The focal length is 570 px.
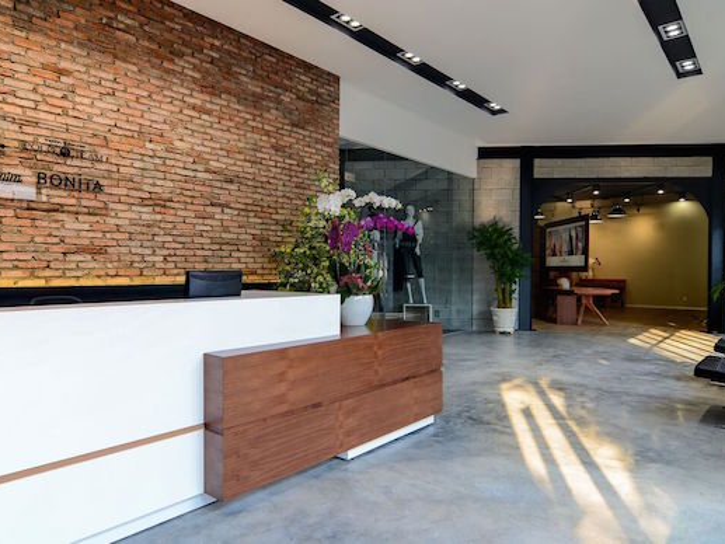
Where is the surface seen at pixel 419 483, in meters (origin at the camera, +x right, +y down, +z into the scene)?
(0.34, 1.23, 3.33)

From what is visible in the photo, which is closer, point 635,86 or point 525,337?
point 635,86

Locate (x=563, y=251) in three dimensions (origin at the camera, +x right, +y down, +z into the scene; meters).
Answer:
(5.08, -0.52, 14.47)

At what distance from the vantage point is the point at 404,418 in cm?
408

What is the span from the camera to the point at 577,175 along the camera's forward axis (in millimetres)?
11062

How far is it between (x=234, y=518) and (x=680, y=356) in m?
7.30

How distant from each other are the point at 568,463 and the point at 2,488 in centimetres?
311

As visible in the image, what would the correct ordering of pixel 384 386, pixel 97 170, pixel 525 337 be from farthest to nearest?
pixel 525 337 > pixel 97 170 > pixel 384 386

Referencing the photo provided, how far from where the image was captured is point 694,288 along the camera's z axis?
16713mm

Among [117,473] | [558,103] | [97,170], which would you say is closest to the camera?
[117,473]

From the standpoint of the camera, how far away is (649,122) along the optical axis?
9.40 m

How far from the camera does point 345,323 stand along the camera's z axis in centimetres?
412

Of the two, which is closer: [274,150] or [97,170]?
[97,170]

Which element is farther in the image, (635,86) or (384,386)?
(635,86)

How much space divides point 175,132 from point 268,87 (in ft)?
4.82

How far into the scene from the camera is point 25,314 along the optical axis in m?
2.30

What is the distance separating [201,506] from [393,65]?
18.7ft

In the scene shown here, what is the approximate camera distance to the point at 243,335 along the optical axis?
3.13 metres

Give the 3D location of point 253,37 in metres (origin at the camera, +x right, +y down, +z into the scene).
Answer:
(-1.24, -2.68, 6.52)

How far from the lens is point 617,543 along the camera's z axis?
261cm

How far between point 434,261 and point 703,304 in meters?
11.1

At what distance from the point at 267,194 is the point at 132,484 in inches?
180

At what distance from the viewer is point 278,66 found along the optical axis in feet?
22.5
